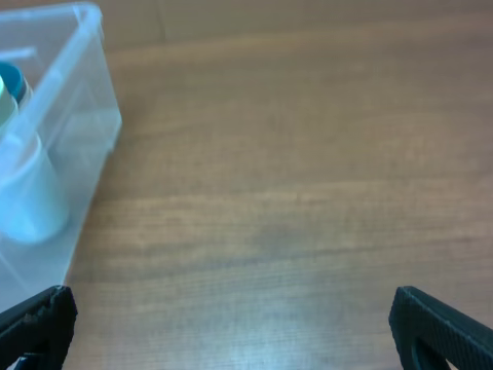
From this vantage point, how far off is the blue bowl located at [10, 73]? In millimetres, please. No need to be exact. Digits only.
Answer:
368
By how much, and which way, is the blue bowl off to the side of the gripper? In millimetres, please. No need to be exact. Digits only. Positive means left.
Answer:
245
